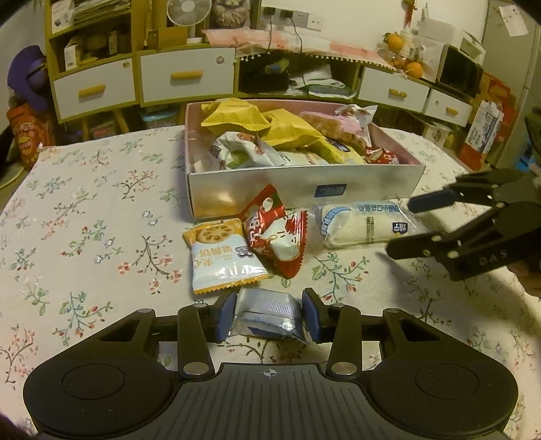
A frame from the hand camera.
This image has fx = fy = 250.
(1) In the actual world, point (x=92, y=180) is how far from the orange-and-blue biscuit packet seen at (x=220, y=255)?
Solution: About 0.213 metres apart.
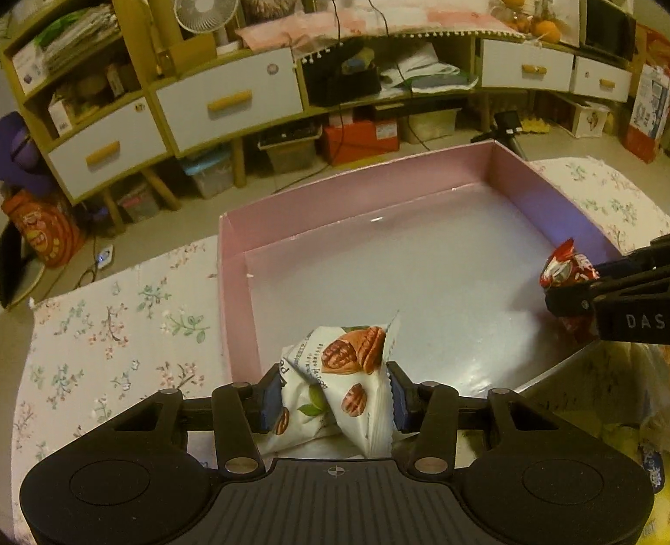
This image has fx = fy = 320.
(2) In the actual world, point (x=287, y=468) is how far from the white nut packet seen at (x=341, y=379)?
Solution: About 0.068 metres apart.
